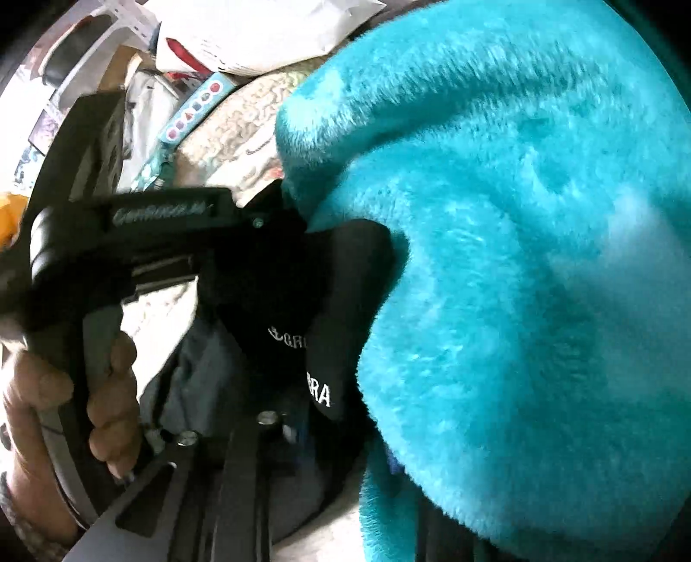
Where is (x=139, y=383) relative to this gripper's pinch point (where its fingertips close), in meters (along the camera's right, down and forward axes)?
(-0.269, 0.077, 0.133)

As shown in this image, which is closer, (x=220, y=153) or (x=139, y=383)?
(x=139, y=383)

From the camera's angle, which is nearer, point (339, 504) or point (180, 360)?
point (339, 504)

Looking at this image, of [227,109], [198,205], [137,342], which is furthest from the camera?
[227,109]

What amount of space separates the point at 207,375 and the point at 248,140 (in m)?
0.385

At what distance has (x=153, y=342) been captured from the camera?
27.8 centimetres

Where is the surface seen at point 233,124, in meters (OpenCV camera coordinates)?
(-0.207, -0.333, 0.401)

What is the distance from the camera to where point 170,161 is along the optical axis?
1.288 ft

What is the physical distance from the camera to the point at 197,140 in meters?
0.410

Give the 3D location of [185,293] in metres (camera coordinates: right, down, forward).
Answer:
(-0.187, -0.005, 0.279)

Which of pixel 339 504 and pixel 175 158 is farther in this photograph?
pixel 175 158

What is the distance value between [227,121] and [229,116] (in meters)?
0.013

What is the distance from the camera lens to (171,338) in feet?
0.860

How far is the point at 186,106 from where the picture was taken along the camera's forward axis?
392 millimetres

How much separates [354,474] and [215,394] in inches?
4.08

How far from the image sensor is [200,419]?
0.157 metres

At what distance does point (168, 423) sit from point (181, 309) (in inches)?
5.60

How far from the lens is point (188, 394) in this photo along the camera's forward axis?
0.170m

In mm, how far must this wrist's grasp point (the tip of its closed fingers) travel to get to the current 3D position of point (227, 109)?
544

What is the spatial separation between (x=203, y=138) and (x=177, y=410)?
1.620 feet

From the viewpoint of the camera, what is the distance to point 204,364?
17.0 centimetres

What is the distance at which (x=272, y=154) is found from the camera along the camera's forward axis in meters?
0.257

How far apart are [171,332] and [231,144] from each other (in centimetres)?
36.5

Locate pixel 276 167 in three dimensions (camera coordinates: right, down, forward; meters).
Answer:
(-0.071, -0.142, 0.260)

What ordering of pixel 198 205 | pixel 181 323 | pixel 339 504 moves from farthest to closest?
pixel 181 323, pixel 339 504, pixel 198 205

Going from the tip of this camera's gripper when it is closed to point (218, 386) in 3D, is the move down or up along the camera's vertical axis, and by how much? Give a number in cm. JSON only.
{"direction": "down", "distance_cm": 2.3}

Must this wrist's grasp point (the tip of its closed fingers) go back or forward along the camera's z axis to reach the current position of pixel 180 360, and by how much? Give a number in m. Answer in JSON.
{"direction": "forward", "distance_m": 0.068}
